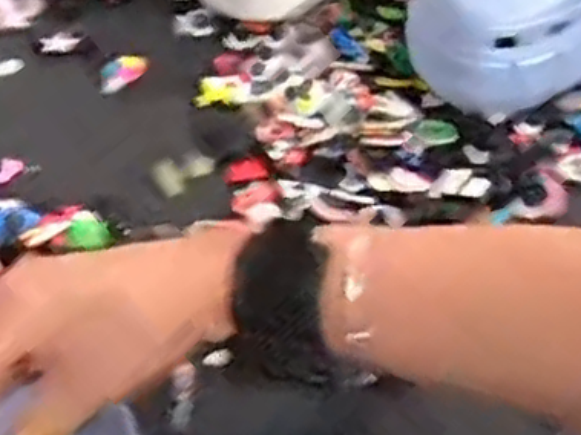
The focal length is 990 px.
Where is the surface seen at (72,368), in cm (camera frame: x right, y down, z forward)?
(-8.5, 5.9, 39.6)

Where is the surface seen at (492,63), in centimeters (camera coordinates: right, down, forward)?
(12.7, -9.7, 61.3)

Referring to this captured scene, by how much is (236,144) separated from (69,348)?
0.267 metres

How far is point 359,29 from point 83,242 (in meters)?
0.260

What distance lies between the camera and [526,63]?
2.016ft

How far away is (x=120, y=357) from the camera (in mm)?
397

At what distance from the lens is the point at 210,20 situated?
72.4cm

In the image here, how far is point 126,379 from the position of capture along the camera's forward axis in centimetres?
39.9

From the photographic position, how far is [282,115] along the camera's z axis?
2.142 feet

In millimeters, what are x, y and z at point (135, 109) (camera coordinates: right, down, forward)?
(-106, -75, 677)

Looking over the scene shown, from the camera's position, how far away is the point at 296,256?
39.5cm

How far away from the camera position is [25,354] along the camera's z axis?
396 mm

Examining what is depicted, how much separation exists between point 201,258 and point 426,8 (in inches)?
11.87

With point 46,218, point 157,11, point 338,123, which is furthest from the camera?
point 157,11

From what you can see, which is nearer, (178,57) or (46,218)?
(46,218)

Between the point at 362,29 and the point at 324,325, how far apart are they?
35.5 centimetres

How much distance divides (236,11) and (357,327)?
0.354 metres

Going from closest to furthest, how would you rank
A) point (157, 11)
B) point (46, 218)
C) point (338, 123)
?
point (46, 218), point (338, 123), point (157, 11)

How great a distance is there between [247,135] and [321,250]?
25.7cm

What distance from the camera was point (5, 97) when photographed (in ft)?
2.255

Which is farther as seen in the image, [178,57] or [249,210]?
[178,57]

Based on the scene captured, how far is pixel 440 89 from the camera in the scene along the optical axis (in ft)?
2.168
